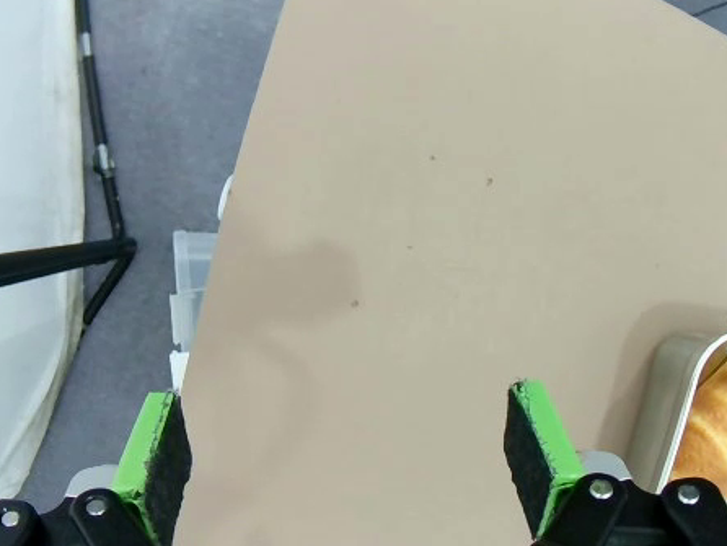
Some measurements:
How far away from the viewer does point <4, 341> sit? Use millimeters.
=> 865
how far point <67, 57> from the black stand at <7, 269>
Use millimeters.
=> 660
Find the depth of the black stand at <7, 269>. Use millimeters.
=> 550
camera to point <181, 79> distance pls
Use millimeters.
=> 1092
Please identify which of point <67, 57> and point <494, 497> is nearest the camera.
=> point <494, 497>
Say the depth of point <326, 119>. Use millimeters.
=> 289
